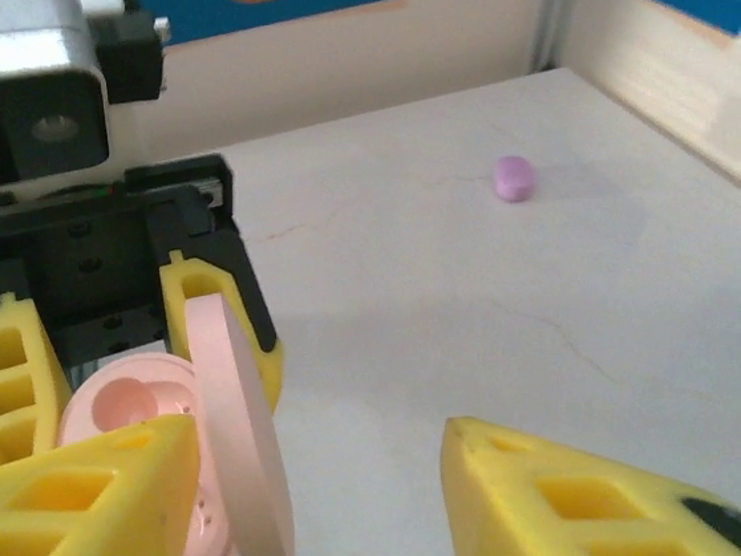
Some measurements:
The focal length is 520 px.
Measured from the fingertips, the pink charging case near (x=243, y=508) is 1.7 cm away.
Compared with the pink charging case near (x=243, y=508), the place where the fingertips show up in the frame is higher.
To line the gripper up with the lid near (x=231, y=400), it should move 1.6 cm left and 0.8 cm up.
